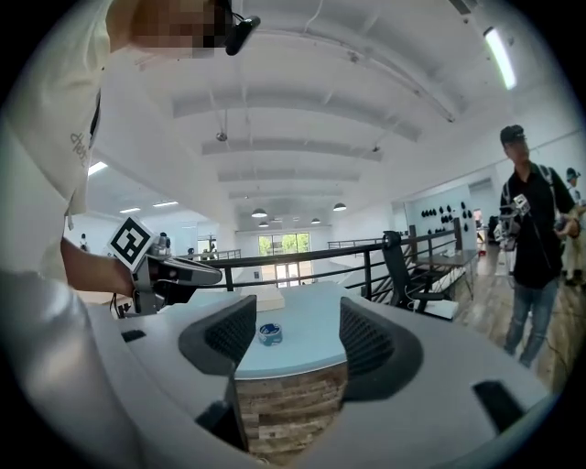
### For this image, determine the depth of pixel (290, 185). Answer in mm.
It's about 5611 millimetres away.

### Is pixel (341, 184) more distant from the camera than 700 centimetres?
No

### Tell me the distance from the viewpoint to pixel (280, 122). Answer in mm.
About 2520 millimetres from the camera.

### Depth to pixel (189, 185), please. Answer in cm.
Its depth is about 277.7 centimetres.

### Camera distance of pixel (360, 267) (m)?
That's 1.376 metres.

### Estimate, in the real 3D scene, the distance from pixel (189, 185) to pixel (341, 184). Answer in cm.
My estimate is 566.1 centimetres.

